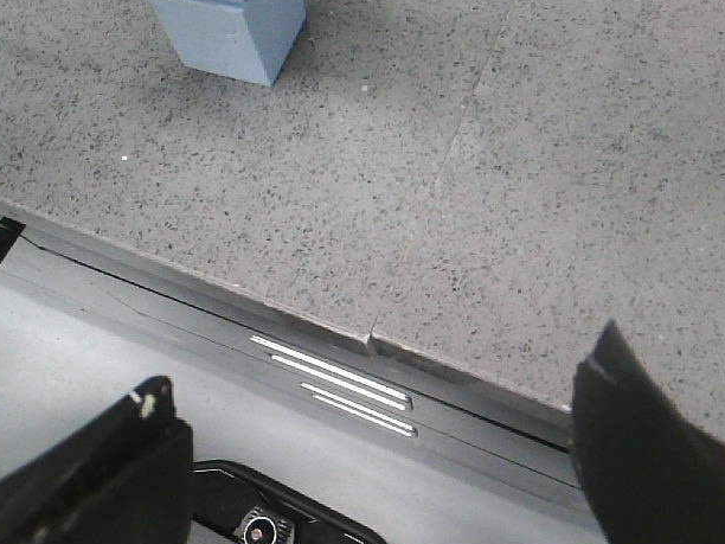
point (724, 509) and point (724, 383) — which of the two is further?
point (724, 383)

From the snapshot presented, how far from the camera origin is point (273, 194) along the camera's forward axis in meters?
0.326

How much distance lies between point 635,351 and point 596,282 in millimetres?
37

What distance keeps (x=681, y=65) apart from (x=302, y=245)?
0.237m

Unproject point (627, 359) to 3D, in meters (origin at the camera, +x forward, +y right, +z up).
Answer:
(0.227, 0.102, -0.034)

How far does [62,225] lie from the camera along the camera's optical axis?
33.4cm

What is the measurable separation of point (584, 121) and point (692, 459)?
0.913 feet

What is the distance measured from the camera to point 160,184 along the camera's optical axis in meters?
0.335

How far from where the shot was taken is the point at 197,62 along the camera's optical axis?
14.01 inches

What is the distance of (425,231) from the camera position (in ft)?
1.012

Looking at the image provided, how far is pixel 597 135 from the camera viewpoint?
31.9 cm

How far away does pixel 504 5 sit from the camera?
1.176ft

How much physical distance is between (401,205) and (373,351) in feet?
0.261

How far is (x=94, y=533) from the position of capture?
0.273 feet

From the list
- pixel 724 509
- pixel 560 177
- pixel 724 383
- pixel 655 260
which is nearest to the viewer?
pixel 724 509

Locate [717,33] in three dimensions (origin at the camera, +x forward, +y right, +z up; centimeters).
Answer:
(33.5, 20.5, 13.8)

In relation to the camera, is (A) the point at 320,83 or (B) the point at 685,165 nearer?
(B) the point at 685,165

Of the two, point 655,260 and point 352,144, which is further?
point 352,144

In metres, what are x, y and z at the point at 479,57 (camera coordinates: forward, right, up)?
(0.346, 0.070, 0.128)

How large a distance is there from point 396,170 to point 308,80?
0.084 m

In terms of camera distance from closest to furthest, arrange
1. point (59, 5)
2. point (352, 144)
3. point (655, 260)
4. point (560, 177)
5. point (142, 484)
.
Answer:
point (142, 484) → point (655, 260) → point (560, 177) → point (352, 144) → point (59, 5)

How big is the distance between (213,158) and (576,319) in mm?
216

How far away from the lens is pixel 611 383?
0.335 ft
